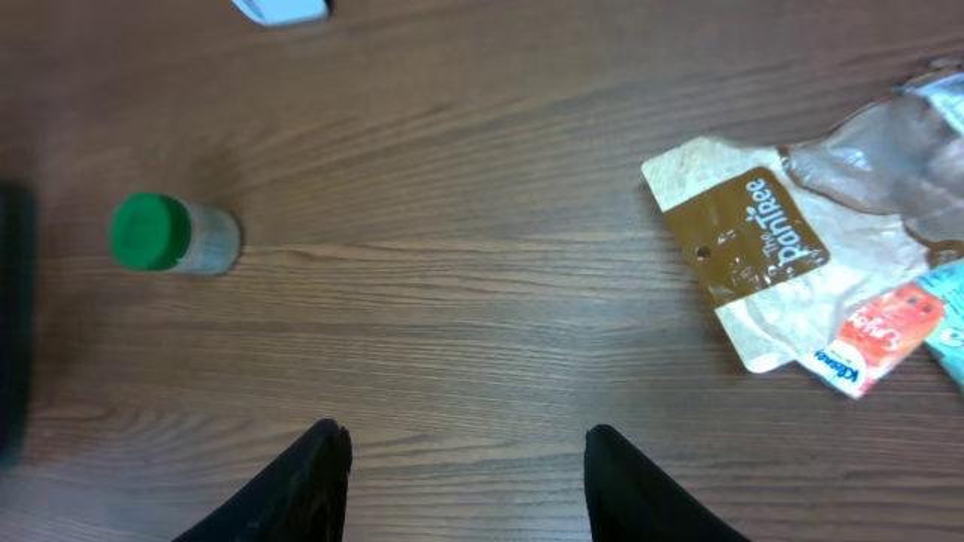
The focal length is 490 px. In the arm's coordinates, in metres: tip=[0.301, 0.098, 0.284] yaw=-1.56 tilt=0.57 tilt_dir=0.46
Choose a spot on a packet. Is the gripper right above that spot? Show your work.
Packet: pixel (811, 223)
Where the gripper would land: (582, 345)
Error right in the image ≈ 0.132 m
Error up in the image ≈ 0.077 m
Image right, in the arm's axes = (cos(yaw), sin(yaw)) = (cos(-1.56), sin(-1.56)) = (0.011, -1.000)
Image up, in the arm's axes = (-sin(yaw), cos(yaw)) = (1.000, 0.011)
Move = error right × image right + error up × image up = 0.132 × (0.011, -1.000) + 0.077 × (1.000, 0.011) = (0.078, -0.131) m
New position = tip + move = (0.301, 0.098) + (0.078, -0.131) = (0.379, -0.033) m
Distance to move = √(0.078² + (-0.131)²) = 0.152 m
Lined up (within 0.02 m)? 0.152 ≥ 0.02, so no
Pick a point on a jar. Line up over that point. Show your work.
Jar: pixel (175, 235)
Where the gripper would land: (582, 345)
Error right in the image ≈ -0.323 m
Error up in the image ≈ 0.086 m
Image right, in the arm's axes = (cos(yaw), sin(yaw)) = (cos(-1.56), sin(-1.56)) = (0.011, -1.000)
Image up, in the arm's axes = (-sin(yaw), cos(yaw)) = (1.000, 0.011)
Move = error right × image right + error up × image up = -0.323 × (0.011, -1.000) + 0.086 × (1.000, 0.011) = (0.082, 0.324) m
New position = tip + move = (0.301, 0.098) + (0.082, 0.324) = (0.383, 0.422) m
Distance to move = √(0.082² + 0.324²) = 0.334 m
Lined up already (within 0.02 m)? 0.334 ≥ 0.02, so no
